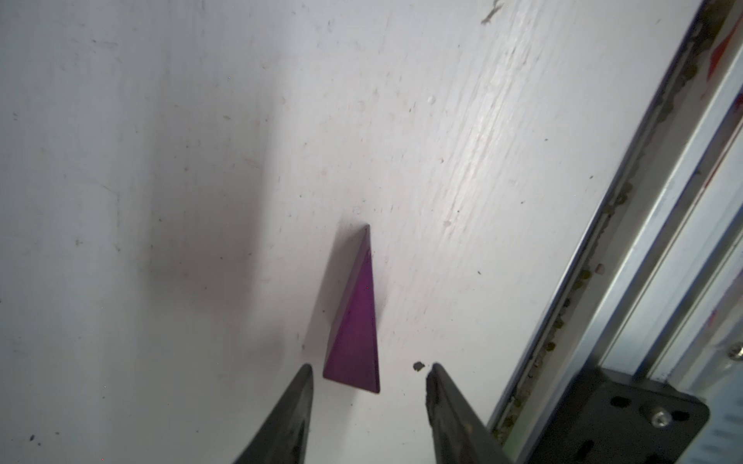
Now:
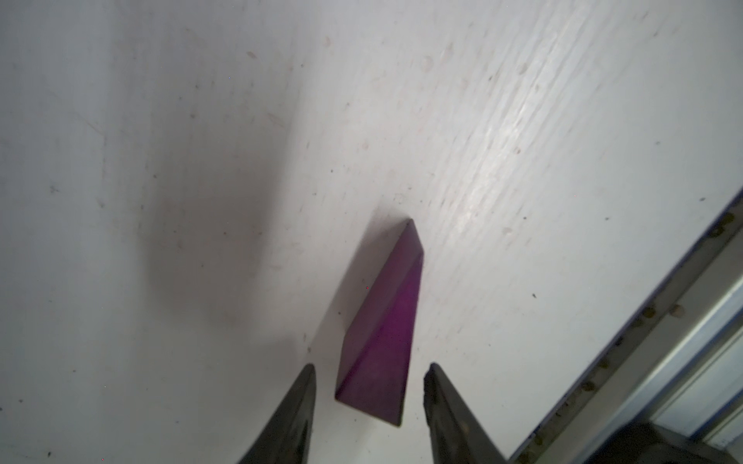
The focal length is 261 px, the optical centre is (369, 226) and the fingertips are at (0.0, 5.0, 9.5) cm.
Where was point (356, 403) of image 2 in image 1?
[339, 378]
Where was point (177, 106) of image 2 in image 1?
[173, 163]
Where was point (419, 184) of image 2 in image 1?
[371, 197]
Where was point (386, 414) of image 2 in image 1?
[365, 384]
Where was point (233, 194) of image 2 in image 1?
[224, 225]
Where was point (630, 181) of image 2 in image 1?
[534, 171]
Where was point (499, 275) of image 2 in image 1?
[448, 260]
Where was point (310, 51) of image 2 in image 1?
[271, 109]
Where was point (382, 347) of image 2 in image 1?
[352, 327]
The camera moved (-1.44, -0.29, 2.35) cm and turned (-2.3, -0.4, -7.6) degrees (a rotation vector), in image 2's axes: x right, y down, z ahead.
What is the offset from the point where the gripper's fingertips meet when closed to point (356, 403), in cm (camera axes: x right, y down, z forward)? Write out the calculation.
Match in image 1: (339, 378)
Lens distortion: small
Corrected for the turn = (339, 378) rotated by (2.3, 0.4, 7.6) degrees = (323, 359)
Shift in y = 359 - 403 = -44 px
Pixels from centre = 359 - 226 = 133 px
Depth = (focal length × move down - pixels from centre × move ahead) / shift = (261 × (-0.29) - 133 × 2.35) / (-44) = (-75.69 - 312.55) / (-44) = -388.24 / (-44) = 8.8 cm
Right of the camera ≈ -0.5 cm
Down from the camera ≈ 5.6 cm
From the fingertips = (right, down, depth) - fingertips = (-0.5, 5.6, 8.8) - (0.0, 5.0, 9.5) = (-0.5, 0.6, -0.7) cm
Between the fingers? yes
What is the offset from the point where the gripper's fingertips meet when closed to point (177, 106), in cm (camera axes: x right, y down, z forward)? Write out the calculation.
Match in image 1: (173, 163)
Lens distortion: small, but non-square pixels can throw off triangulation
Depth by eye ≈ 8.9 cm
Right of the camera ≈ -6.6 cm
Down from the camera ≈ -3.8 cm
From the fingertips = (right, down, depth) - fingertips = (-6.6, -3.8, 8.9) - (0.0, 5.0, 9.5) = (-6.6, -8.8, -0.6) cm
Between the fingers? no
